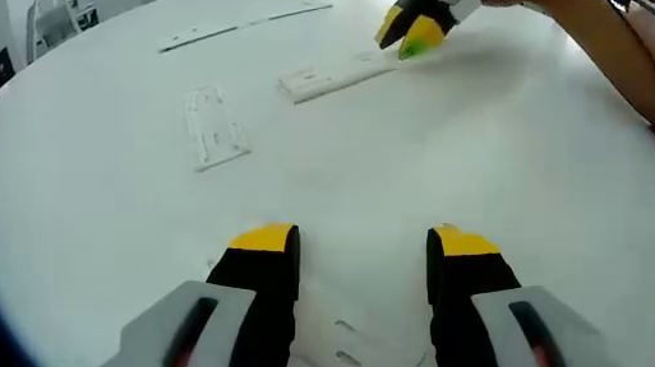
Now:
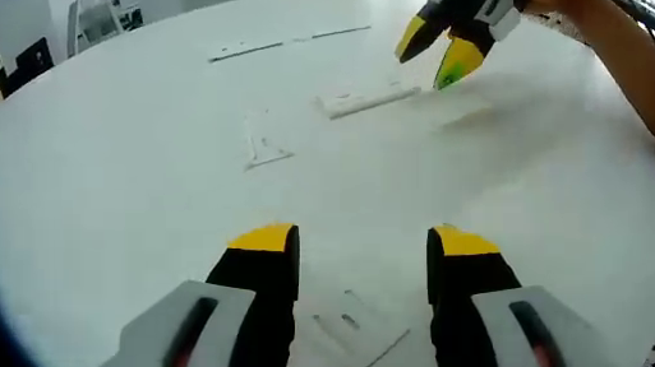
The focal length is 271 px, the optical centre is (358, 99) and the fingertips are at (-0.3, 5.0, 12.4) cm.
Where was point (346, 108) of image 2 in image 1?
[312, 91]
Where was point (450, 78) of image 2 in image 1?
[411, 50]
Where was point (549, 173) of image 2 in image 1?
[529, 152]
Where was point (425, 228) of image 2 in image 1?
[424, 228]
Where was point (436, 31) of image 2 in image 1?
[411, 17]
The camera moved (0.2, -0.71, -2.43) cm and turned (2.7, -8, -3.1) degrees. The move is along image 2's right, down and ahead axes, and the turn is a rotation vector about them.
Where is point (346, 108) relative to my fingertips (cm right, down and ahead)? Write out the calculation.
Match in image 1: (312, 91)
Lens distortion: small
Corrected for the turn = (312, 91) rotated by (-2.7, 8, 3.1) degrees = (350, 102)
Parallax in y = 102 - 108 = -6 px, too small to triangulate
Depth ≈ 26.1 cm
Right of the camera = (x - centre x) × depth / focal length = (346 - 358) × 26.1 / 271 = -1.2 cm
Down from the camera = (y - centre y) × depth / focal length = (108 - 99) × 26.1 / 271 = 0.9 cm
From the fingertips = (right, down, depth) - fingertips = (-1.2, 0.9, 26.1) - (-0.3, 5.0, 12.4) = (-0.9, -4.1, 13.7) cm
Between the fingers? no
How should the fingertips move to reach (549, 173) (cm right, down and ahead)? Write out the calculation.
Match in image 1: (529, 152)
Lens distortion: too large to triangulate
Depth ≈ 17.6 cm
Right of the camera ≈ 15.8 cm
Down from the camera ≈ 6.1 cm
From the fingertips = (right, down, depth) - fingertips = (15.8, 6.1, 17.6) - (-0.3, 5.0, 12.4) = (16.1, 1.1, 5.2) cm
Between the fingers? no
